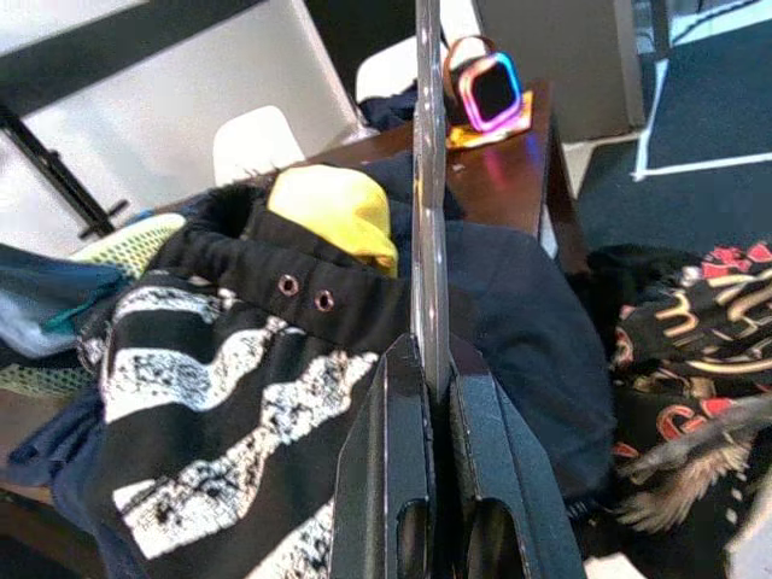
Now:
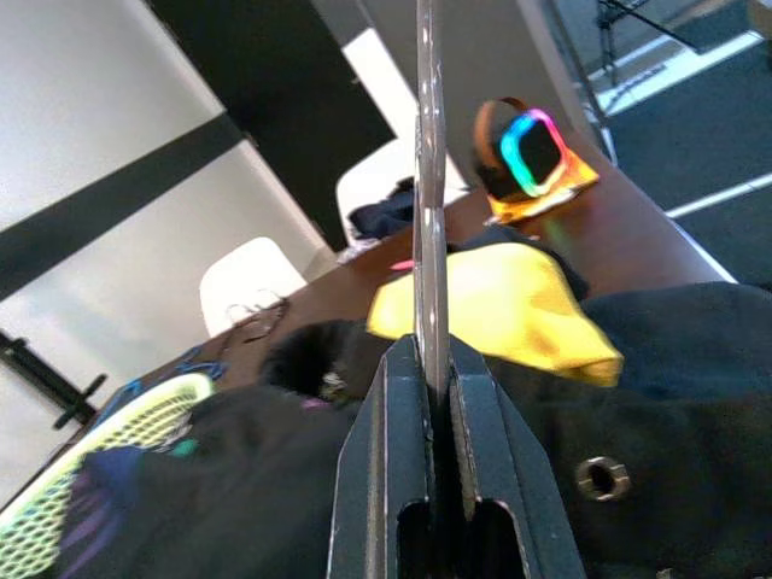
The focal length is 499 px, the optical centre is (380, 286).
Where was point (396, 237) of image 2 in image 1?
[378, 136]
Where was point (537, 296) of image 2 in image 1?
[362, 209]
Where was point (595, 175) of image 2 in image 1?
[528, 125]
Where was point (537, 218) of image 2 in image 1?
[474, 151]
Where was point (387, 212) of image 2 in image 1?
[392, 109]
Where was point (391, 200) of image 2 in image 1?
[401, 96]
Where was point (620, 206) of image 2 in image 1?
[526, 157]
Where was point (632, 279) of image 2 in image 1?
[496, 216]
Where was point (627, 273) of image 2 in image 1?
[496, 211]
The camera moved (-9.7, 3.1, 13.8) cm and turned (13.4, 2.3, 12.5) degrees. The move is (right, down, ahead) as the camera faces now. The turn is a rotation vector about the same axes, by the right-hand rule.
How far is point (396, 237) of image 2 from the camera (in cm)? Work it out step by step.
Match in image 1: (378, 136)
Lens distortion: small
Corrected for the turn = (378, 136) rotated by (-13.4, -2.3, -12.5) degrees = (340, 262)
Shift in x = 340 − 396 = -56 px
Pixels from centre = 340 − 380 = -40 px
Depth = (focal length × move right − pixels from centre × move ahead) / shift = (499 × (-9.7) − (-40) × 13.8) / (-56) = (-4840.3 − (-552)) / (-56) = -4288.3 / (-56) = 76.6 cm
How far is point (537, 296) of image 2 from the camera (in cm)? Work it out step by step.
Match in image 1: (362, 209)
Lens distortion: small
Corrected for the turn = (362, 209) rotated by (-13.4, -2.3, -12.5) degrees = (339, 333)
Shift in x = 339 − 537 = -198 px
Pixels from centre = 339 − 380 = -41 px
Depth = (focal length × move right − pixels from centre × move ahead) / shift = (499 × (-9.7) − (-41) × 13.8) / (-198) = (-4840.3 − (-565.8)) / (-198) = -4274.5 / (-198) = 21.6 cm
